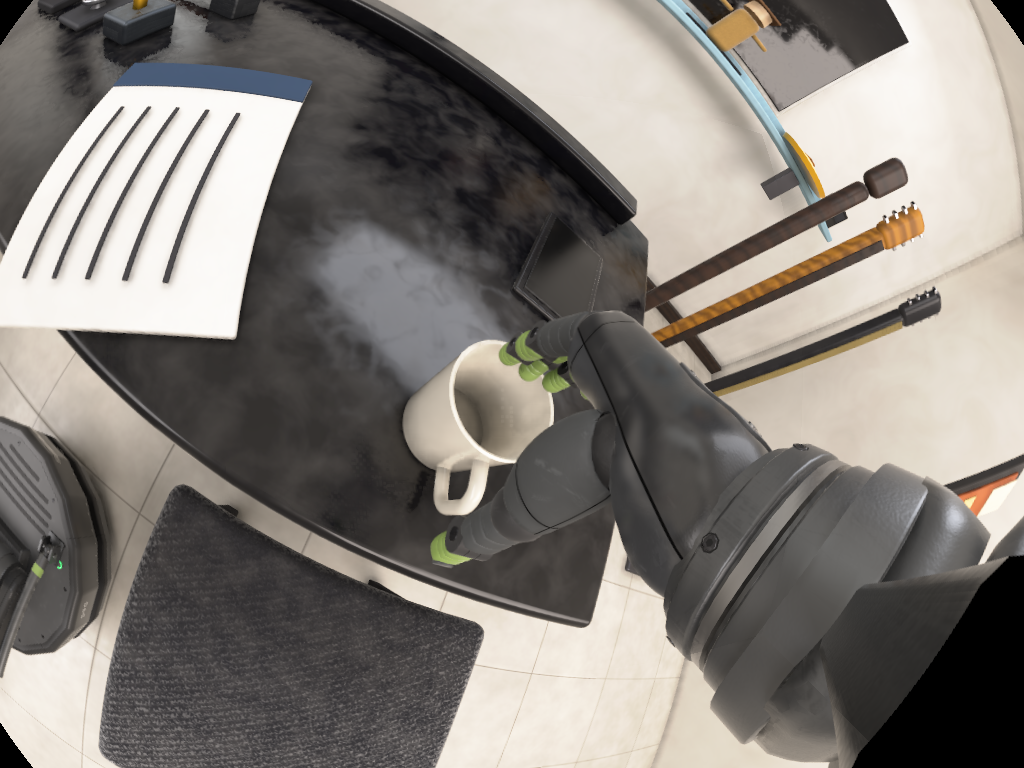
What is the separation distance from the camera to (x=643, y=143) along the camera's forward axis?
159.3cm

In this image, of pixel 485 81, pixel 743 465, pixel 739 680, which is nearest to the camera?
pixel 739 680

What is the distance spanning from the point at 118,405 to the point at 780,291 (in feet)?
6.458

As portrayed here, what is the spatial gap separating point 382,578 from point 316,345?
2.935ft

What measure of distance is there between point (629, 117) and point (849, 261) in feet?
4.343

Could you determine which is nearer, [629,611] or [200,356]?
[200,356]

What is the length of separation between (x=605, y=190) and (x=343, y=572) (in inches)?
43.91

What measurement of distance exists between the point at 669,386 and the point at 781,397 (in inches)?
105.95

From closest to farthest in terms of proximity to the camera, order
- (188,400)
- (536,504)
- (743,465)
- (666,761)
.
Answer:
(743,465) → (536,504) → (188,400) → (666,761)

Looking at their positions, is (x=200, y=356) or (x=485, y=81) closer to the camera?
(x=200, y=356)

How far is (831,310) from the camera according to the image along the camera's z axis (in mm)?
1872

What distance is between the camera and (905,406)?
1247 mm

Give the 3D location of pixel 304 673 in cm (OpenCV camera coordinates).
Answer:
(-28.2, 39.4, 33.7)

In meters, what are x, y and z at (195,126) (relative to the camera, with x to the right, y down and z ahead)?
(-0.326, -0.266, 0.213)

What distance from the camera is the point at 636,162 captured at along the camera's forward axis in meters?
1.697

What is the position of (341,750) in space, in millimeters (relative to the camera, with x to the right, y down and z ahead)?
(-250, 536, 307)

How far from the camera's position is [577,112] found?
1564 mm

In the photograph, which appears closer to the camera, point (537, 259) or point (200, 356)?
point (200, 356)

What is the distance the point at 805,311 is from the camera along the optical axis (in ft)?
6.502

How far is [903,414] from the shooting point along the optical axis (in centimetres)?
124.3

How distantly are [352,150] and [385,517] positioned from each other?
0.393 metres

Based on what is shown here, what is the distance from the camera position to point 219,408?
0.209 metres

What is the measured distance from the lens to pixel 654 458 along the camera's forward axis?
0.078m
